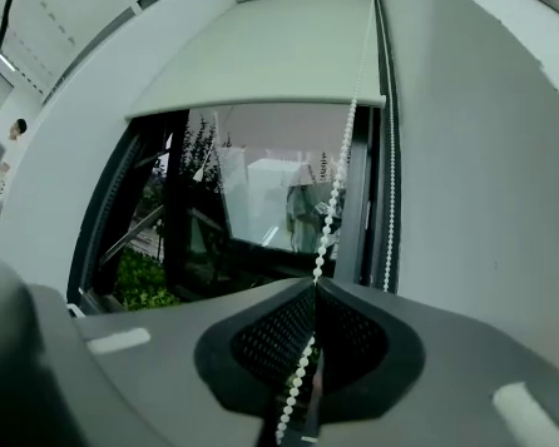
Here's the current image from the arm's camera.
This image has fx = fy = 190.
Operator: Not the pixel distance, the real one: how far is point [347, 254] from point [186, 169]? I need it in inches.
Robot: 25.0
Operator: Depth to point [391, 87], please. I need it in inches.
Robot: 9.8
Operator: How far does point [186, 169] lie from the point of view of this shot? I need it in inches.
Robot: 25.9
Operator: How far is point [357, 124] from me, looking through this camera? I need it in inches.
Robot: 11.7
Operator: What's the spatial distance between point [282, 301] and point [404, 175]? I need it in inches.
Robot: 9.6
